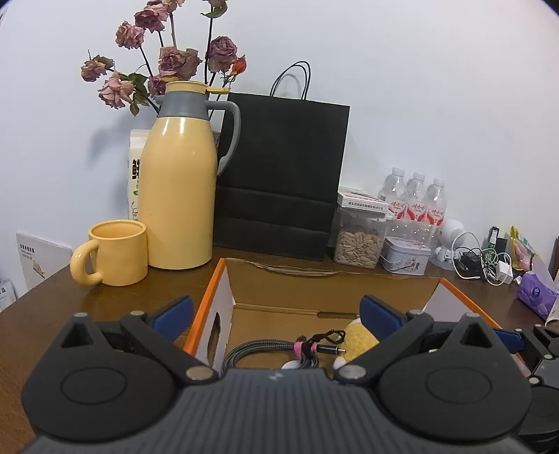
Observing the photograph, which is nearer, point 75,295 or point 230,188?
point 75,295

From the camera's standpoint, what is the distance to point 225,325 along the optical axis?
0.890 ft

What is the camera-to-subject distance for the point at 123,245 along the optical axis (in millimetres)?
320

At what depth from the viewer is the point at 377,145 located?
23.04 inches

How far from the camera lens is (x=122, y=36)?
13.57 inches

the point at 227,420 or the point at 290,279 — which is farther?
the point at 290,279

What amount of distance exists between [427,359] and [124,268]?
1.244 ft

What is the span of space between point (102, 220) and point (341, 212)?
2.246 feet

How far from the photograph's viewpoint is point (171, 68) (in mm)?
365

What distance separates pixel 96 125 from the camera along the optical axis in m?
0.590

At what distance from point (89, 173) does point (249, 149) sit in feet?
1.749

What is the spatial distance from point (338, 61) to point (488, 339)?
0.657 meters

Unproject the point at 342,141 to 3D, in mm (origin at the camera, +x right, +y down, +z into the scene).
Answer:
(127, -178, 478)

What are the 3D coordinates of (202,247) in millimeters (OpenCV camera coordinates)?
(-129, 25, 436)

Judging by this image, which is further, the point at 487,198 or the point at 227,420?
the point at 487,198

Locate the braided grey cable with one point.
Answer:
(266, 347)

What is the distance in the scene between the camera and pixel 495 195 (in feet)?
1.946

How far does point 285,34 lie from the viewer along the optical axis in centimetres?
51.2
